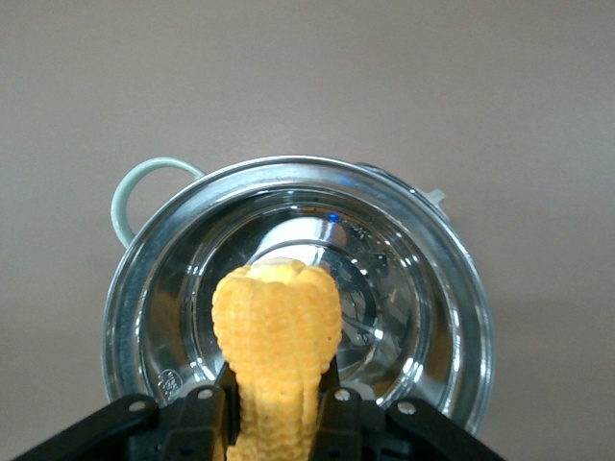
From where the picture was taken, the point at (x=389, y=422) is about 0.108 m away.
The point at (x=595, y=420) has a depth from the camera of 0.339 m.
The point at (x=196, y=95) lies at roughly 0.365 m from the camera.
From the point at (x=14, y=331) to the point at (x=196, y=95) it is 0.305 m.
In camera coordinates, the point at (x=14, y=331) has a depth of 0.378 m.
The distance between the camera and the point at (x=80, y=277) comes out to 0.374 m.
